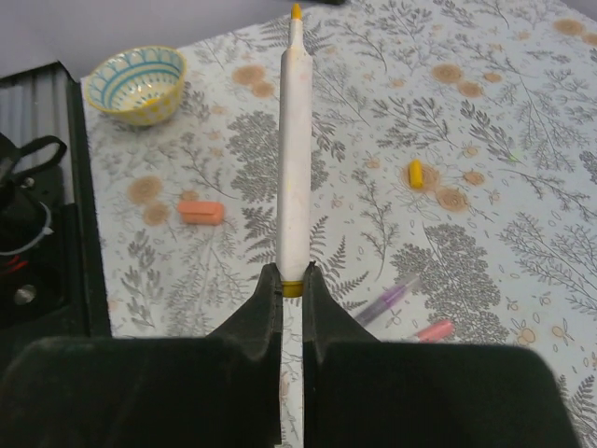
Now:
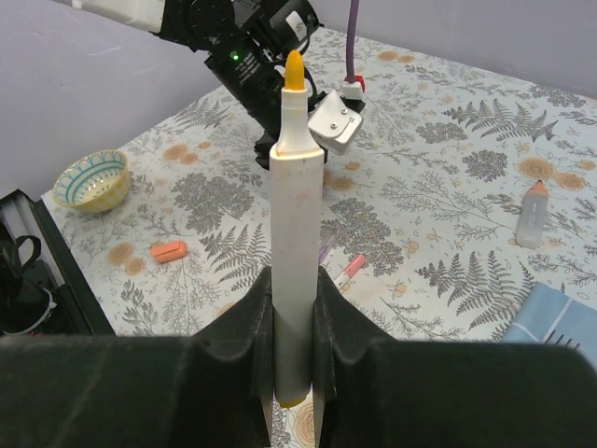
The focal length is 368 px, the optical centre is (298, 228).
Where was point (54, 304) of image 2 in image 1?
[50, 231]
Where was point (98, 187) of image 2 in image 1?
[144, 92]
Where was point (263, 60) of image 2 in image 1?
moved
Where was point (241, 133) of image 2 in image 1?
[337, 76]
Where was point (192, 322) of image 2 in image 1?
[200, 322]
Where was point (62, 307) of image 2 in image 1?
[60, 236]
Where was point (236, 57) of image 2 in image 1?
moved
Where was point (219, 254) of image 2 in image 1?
[261, 239]
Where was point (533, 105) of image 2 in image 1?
out of view
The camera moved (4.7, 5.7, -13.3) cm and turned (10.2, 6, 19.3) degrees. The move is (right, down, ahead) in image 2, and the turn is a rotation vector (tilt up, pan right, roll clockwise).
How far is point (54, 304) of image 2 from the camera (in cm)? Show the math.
Same point in image 1: (50, 231)
Lens distortion: small
Corrected for the turn = (50, 231) rotated by (-10.2, -6, -19.3) degrees = (7, 399)
Shift in y = 399 - 304 = 95 px
Pixels from centre = 399 - 228 = 171 px
Depth = (focal length · move down - pixels from centre · move ahead) / shift = (368 · 5.7 - 171 · (-13.3)) / 95 = (2097.6 - (-2274.3)) / 95 = 4371.9 / 95 = 46.0 cm
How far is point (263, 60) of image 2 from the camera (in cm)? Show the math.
Same point in image 1: it moved, so can't triangulate
Estimated depth ≈ 38.0 cm
